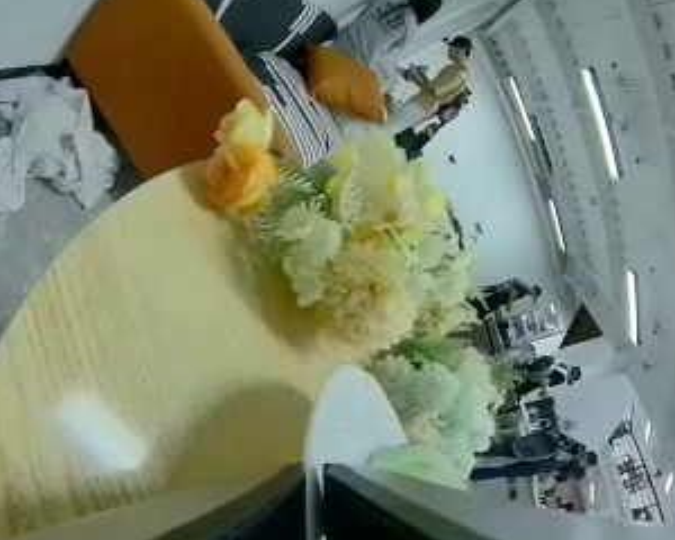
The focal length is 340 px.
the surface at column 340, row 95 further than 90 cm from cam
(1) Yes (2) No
(1)

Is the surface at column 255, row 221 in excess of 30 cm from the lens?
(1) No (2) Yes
(1)

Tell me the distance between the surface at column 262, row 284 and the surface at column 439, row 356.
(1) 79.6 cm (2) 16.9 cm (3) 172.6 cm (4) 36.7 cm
(2)

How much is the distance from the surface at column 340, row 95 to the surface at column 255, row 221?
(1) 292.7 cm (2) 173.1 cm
(2)

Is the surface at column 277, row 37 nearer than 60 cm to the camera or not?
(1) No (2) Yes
(1)

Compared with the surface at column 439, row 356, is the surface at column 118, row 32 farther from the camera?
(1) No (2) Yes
(2)

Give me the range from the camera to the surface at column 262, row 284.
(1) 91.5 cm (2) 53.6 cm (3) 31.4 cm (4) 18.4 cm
(4)

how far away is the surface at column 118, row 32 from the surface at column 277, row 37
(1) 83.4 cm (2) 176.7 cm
(1)

